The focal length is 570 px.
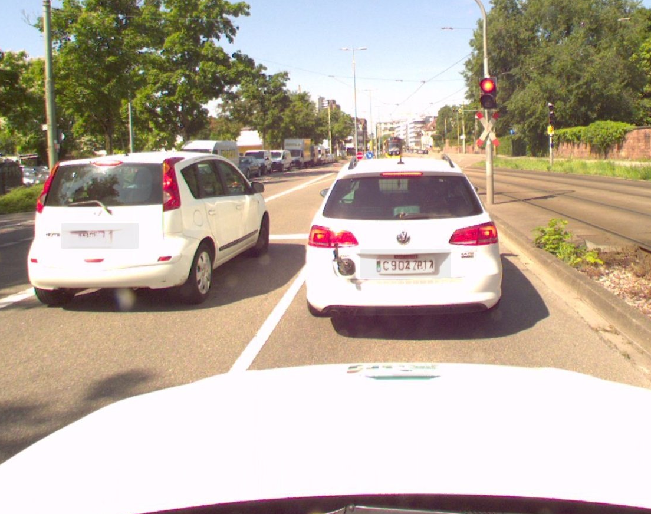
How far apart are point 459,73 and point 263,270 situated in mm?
57693

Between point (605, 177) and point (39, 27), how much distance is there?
2414cm

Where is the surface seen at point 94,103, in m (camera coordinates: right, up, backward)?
(-9.55, 6.43, -24.32)

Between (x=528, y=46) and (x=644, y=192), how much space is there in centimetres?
4460

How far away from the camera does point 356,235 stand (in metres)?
4.90

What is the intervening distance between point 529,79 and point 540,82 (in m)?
3.98

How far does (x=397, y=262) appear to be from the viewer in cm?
476

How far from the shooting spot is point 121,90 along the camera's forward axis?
2440 centimetres

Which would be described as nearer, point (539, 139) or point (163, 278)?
point (163, 278)

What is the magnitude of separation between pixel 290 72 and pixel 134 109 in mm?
27725

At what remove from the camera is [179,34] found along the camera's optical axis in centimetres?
3144

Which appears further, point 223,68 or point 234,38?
point 234,38

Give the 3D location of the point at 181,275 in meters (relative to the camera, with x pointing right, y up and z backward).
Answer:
(-1.34, -0.13, -5.79)

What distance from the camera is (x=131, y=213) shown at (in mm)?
5667

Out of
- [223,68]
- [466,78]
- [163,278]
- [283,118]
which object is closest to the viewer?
[163,278]

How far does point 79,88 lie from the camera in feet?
74.1

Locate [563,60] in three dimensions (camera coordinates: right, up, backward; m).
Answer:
(20.83, 16.69, -45.79)

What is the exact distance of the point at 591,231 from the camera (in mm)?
8557

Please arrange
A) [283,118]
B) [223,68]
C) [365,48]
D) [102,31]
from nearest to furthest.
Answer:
[102,31] < [223,68] < [365,48] < [283,118]

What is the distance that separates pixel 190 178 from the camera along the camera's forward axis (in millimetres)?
6949

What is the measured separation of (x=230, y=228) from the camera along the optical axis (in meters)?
6.97

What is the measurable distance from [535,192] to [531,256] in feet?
29.5

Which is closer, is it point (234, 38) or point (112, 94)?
point (112, 94)
